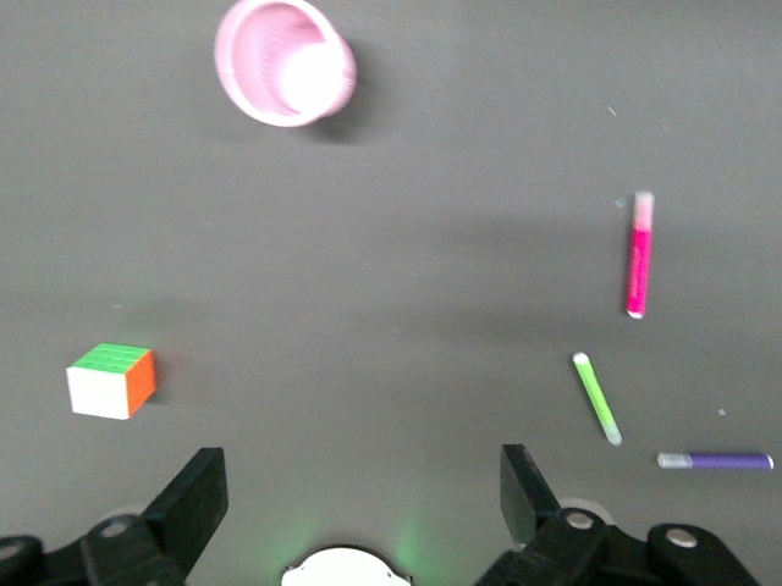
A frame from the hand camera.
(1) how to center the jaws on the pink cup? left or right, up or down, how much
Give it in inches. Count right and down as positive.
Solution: (-3.6, -9.9)
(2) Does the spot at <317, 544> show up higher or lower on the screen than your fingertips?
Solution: lower
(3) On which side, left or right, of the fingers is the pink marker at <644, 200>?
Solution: right
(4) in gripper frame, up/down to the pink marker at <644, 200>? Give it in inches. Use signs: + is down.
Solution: -5.2
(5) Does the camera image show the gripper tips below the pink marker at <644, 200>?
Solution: yes
